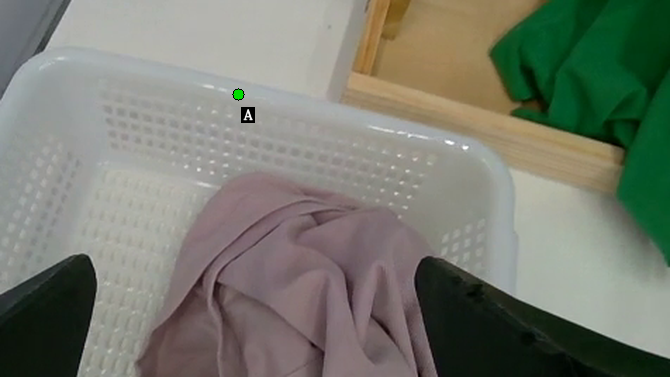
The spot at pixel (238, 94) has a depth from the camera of 37 centimetres.
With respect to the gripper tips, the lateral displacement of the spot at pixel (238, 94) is 2 centimetres to the left.
